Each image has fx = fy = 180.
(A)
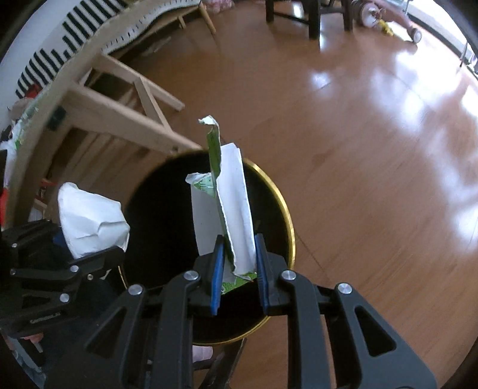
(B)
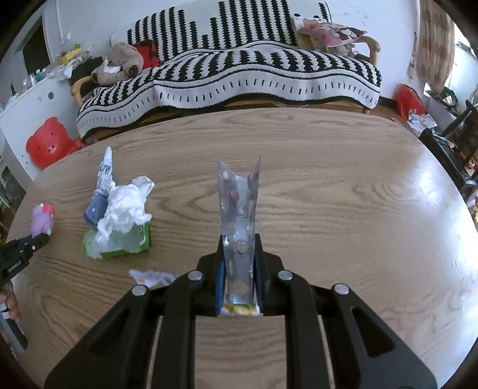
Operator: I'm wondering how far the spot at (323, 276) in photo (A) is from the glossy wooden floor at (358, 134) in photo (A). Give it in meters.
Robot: roughly 0.446 m
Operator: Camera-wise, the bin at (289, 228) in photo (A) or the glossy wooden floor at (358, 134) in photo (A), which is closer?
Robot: the bin
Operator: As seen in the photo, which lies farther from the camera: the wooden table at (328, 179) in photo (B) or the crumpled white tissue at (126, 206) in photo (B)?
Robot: the wooden table
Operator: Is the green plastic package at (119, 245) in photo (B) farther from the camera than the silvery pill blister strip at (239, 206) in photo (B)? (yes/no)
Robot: yes
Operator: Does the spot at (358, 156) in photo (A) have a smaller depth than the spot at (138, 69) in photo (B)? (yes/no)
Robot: yes
